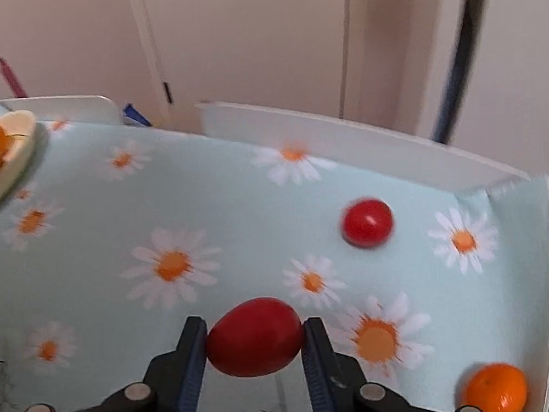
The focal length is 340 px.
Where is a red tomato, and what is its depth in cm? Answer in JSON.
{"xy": [257, 338], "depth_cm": 10.3}
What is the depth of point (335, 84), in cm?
105.1
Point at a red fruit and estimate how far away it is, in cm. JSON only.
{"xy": [367, 222], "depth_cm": 19.3}
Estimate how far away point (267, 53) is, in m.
1.050
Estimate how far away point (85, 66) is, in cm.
96.2
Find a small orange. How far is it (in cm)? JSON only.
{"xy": [498, 388], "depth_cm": 11.6}
